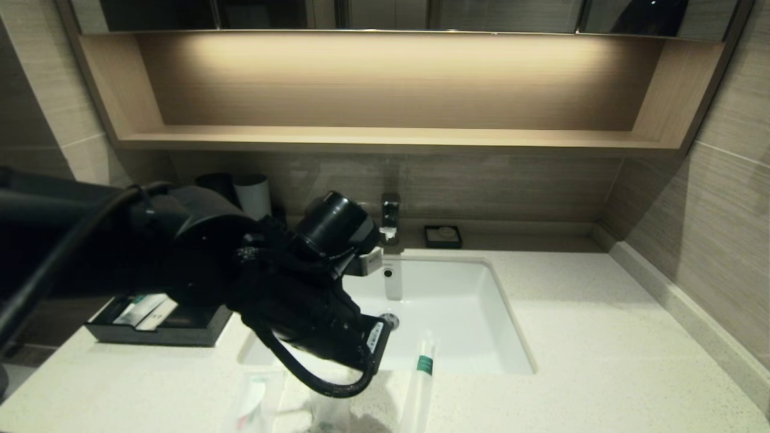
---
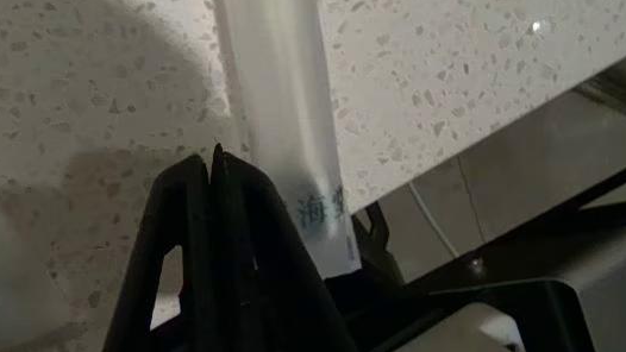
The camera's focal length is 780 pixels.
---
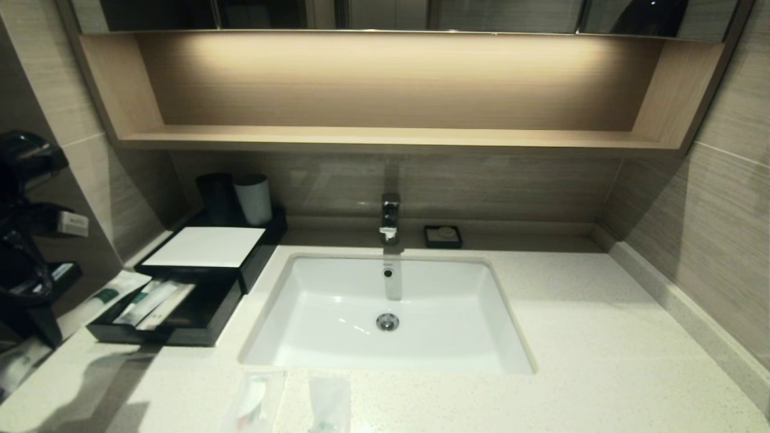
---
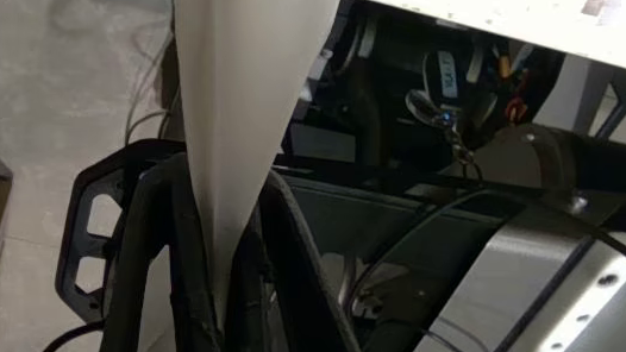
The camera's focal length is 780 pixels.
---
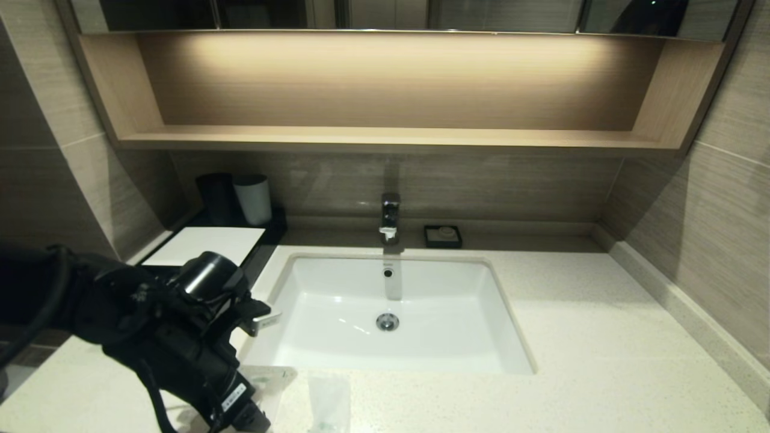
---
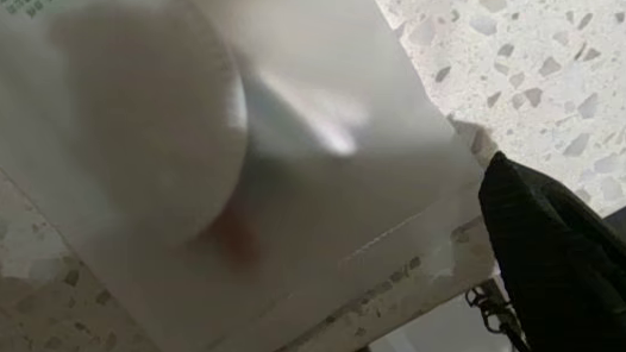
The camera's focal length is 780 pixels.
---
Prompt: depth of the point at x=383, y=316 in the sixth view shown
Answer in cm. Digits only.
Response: 16.1

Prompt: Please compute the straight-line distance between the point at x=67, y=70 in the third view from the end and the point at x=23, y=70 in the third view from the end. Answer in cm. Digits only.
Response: 7.2

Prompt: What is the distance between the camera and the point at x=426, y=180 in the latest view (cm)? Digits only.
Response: 14.6

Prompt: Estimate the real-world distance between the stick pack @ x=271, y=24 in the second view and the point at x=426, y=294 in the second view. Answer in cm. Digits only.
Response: 23.6

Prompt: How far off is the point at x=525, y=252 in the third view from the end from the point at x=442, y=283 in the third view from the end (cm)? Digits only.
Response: 4.8

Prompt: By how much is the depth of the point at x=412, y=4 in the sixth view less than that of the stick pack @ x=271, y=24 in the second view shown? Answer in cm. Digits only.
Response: 8.3

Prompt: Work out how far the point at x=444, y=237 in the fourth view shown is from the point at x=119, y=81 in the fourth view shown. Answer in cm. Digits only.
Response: 89.4

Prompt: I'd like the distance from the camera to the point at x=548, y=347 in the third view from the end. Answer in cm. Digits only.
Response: 53.6

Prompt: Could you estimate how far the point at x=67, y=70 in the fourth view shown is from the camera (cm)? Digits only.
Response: 121.7

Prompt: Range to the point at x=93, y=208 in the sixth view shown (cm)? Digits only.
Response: 12.9

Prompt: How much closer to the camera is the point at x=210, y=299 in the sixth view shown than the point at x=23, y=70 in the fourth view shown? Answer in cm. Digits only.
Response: 106.3

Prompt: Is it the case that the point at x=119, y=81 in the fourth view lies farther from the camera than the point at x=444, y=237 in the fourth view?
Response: yes

